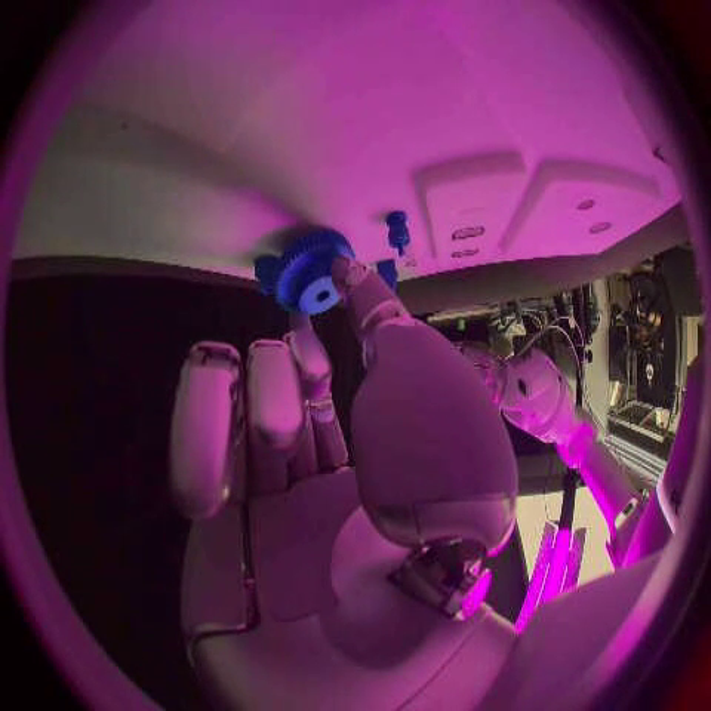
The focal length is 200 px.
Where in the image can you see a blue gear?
(308, 273)

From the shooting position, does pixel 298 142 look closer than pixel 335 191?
Yes

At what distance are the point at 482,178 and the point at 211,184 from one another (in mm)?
120

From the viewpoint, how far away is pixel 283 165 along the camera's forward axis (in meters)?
0.064

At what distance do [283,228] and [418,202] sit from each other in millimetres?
82

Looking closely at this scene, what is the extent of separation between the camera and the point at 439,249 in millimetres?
143

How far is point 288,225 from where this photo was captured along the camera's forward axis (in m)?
0.108

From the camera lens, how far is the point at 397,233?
0.111m

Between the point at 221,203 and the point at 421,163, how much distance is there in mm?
95

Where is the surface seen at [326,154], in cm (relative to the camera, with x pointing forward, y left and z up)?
(6.3, 0.9, 6.4)

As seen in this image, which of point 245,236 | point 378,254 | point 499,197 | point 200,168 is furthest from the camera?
point 378,254

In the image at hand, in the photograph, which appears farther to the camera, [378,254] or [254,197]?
[378,254]

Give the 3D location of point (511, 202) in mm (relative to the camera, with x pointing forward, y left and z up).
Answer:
(79, -93, 71)

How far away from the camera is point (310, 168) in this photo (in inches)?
2.72

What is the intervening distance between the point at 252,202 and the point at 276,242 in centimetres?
4.4

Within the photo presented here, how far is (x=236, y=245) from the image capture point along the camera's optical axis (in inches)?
4.45

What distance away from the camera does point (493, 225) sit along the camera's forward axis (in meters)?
0.105

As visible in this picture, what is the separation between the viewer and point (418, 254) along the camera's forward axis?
16.9 centimetres
